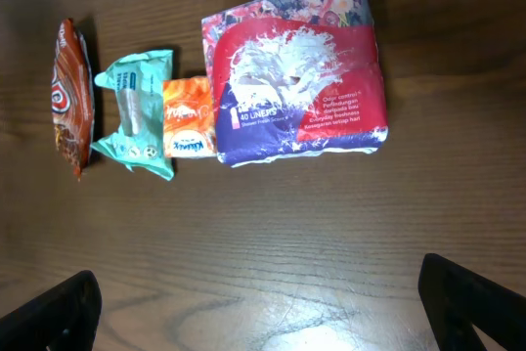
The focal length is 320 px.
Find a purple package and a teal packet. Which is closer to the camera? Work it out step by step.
Purple package: pixel (290, 49), depth ~ 22.9 cm
Teal packet: pixel (134, 76), depth ~ 29.8 cm
Compare the depths: 22.9 < 29.8
Closer to the camera: purple package
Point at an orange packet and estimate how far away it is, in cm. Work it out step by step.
Pixel: (189, 112)
Endpoints: (189, 79), (189, 157)
Apparent size = 157 - 79 = 78 px
True size ~ 7.2 cm
Depth = focal length * true size / apparent size = 320 * 7.2 / 78 = 29.5 cm
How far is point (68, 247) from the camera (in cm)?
37.9
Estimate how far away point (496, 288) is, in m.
0.069
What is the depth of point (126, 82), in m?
0.295
